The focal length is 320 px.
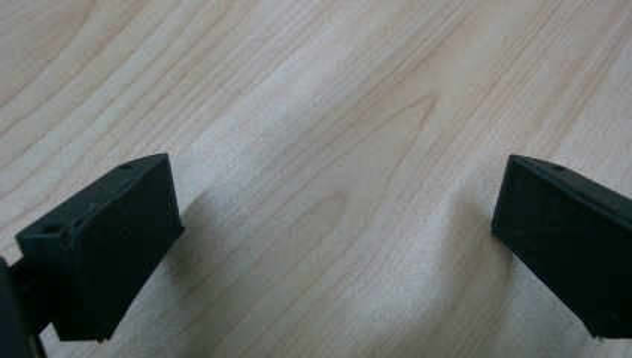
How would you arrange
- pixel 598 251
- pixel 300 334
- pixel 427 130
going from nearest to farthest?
1. pixel 598 251
2. pixel 300 334
3. pixel 427 130

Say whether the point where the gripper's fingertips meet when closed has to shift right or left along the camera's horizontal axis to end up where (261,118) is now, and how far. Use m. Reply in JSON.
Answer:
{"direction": "left", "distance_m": 0.028}

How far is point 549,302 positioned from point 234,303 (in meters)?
0.088

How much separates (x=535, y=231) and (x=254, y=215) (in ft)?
0.240

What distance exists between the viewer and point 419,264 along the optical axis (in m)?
0.093

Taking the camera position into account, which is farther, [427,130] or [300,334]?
[427,130]

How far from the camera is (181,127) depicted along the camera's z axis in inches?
4.25

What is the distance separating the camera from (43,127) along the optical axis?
107mm

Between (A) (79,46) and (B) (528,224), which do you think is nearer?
(B) (528,224)

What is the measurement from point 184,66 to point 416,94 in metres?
0.084

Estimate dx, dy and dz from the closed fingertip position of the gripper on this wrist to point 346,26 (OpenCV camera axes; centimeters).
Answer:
(0.2, -6.1, 1.3)

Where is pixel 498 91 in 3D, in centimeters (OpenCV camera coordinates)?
(6.5, -3.1, 11.5)

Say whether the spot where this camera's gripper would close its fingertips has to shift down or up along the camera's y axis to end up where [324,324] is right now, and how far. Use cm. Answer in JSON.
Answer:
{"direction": "down", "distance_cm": 3.7}

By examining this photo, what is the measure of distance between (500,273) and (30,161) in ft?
0.487

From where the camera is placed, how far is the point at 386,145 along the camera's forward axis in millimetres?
107

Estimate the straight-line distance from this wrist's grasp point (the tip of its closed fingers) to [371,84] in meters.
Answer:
0.037

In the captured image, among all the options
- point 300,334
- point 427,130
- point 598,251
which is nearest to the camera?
point 598,251

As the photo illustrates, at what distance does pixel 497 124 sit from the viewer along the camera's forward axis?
0.110 meters

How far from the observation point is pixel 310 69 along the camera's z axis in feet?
0.385

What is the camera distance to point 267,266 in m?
0.093

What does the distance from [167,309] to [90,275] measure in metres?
0.039

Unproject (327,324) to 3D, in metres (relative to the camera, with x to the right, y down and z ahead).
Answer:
(0.003, 0.039, 0.088)

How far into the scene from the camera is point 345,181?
0.335 ft

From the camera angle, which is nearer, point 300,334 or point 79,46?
point 300,334

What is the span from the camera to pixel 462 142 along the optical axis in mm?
108

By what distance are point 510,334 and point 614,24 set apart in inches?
5.07

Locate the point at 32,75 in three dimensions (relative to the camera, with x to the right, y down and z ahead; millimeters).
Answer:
(-101, -37, 114)
